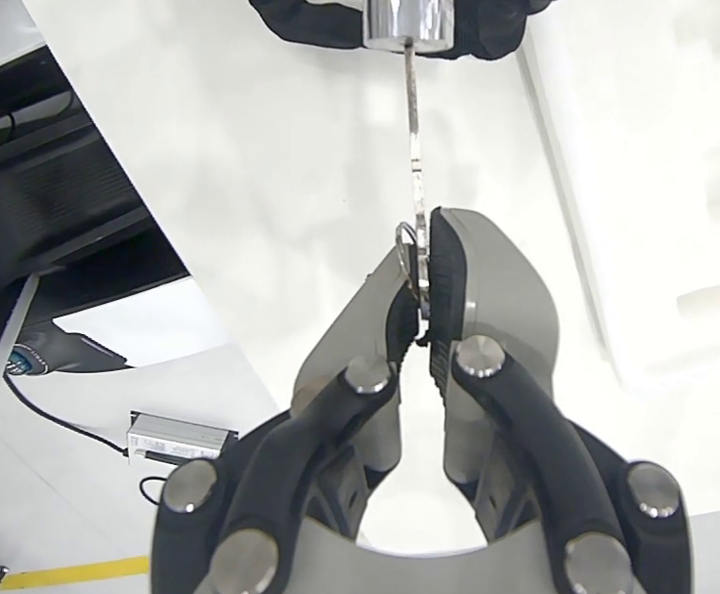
Query: Can you measure the surface at 541,433 to the surface at 220,325?
Result: Approximately 71 centimeters.
Query: Measure the straight-line distance from the surface at 200,229 to the surface at 114,463.
Result: Approximately 137 centimeters.
Query: Given the surface at 114,463 and the surface at 275,480, return the one farther from the camera.
Result: The surface at 114,463.
Query: Of the surface at 200,229 and the surface at 617,218, which lies nearer to the camera?
Result: The surface at 617,218.
Query: From this vantage point, how far off is the surface at 558,97?
Result: Approximately 22 centimeters.
